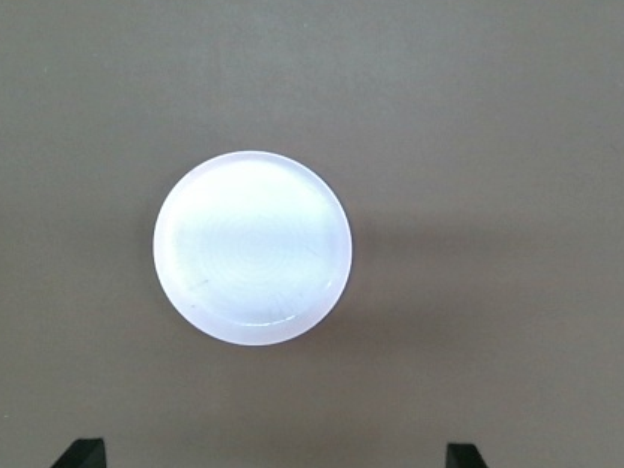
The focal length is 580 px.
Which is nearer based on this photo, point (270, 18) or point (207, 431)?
point (270, 18)

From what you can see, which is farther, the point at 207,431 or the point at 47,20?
the point at 207,431

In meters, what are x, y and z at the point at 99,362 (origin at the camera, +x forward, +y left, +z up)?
(0.581, 0.214, -0.130)

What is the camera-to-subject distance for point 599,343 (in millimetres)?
571

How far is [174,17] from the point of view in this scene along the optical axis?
20.70 inches

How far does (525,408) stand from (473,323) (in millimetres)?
108

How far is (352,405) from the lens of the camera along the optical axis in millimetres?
585

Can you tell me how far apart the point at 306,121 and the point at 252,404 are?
0.941 feet

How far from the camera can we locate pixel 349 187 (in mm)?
549

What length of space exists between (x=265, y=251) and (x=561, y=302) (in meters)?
0.29

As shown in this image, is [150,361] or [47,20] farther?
[150,361]

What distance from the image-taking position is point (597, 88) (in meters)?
0.53

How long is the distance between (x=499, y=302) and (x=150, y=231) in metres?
0.35

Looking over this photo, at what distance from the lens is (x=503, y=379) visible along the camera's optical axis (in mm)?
578

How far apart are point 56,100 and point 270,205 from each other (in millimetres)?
220

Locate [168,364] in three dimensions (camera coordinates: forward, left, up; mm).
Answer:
(581, 144, -131)

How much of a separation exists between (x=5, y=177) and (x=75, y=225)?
0.08 m

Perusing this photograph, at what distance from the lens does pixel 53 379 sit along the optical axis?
23.01 inches

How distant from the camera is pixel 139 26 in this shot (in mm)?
527

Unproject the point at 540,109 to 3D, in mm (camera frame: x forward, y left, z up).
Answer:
(535, -212, 115)

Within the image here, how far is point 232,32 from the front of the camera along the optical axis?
0.53 metres
